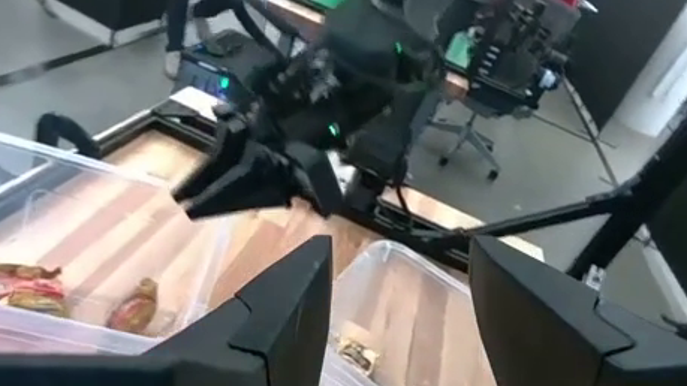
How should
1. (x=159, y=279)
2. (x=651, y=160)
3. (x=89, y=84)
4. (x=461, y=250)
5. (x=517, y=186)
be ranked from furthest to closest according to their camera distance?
1. (x=517, y=186)
2. (x=89, y=84)
3. (x=461, y=250)
4. (x=651, y=160)
5. (x=159, y=279)

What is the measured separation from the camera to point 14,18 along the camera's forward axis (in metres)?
2.934

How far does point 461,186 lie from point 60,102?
222.8 centimetres

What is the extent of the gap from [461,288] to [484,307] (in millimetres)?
684

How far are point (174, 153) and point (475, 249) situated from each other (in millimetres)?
744

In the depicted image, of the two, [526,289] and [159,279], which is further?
[159,279]

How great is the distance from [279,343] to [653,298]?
323.8 cm

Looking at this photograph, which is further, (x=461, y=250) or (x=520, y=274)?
(x=461, y=250)

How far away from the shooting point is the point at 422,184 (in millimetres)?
2792

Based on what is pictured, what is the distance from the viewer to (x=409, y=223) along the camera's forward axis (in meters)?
0.820

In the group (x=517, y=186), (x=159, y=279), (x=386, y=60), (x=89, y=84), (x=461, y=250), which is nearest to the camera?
(x=386, y=60)

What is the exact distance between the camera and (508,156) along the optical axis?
11.682ft

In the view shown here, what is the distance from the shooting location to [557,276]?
0.271ft

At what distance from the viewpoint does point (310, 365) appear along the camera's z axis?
0.083 meters

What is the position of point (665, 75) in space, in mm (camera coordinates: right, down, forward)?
(2779, -1013, 4006)

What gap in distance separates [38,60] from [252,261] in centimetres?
266.7

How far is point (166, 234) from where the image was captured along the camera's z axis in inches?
25.04

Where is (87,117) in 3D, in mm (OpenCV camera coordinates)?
(-1256, -373, 2412)

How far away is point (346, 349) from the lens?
58.7cm

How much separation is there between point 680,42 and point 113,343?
480.7 centimetres

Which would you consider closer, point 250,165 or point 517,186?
point 250,165

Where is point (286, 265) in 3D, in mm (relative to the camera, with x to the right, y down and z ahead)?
(-10, 13, 88)

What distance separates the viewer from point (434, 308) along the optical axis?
2.289 ft
